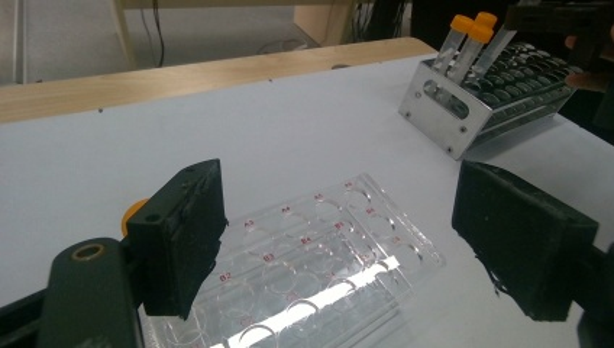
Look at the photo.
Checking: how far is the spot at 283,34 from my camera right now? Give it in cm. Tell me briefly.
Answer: The spot at 283,34 appears at a camera distance of 214.2 centimeters.
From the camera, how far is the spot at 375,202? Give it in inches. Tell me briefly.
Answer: The range from the camera to the spot at 375,202 is 8.1 inches.
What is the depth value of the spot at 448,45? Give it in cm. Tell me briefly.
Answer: Measured from the camera, the spot at 448,45 is 34.5 centimeters away.
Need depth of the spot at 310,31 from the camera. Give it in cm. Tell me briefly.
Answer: The z-distance from the camera to the spot at 310,31 is 215.9 centimeters.
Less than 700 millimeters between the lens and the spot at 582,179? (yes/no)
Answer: Yes
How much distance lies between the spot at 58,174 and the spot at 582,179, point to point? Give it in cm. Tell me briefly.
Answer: The spot at 582,179 lies at a distance from the spot at 58,174 of about 55.9 centimeters.
